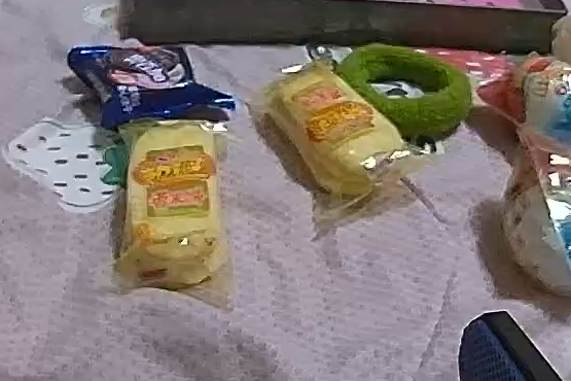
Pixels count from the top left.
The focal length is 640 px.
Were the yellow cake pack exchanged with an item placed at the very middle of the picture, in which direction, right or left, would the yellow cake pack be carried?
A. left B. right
B.
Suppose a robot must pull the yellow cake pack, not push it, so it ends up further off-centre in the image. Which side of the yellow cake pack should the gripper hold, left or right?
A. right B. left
B.
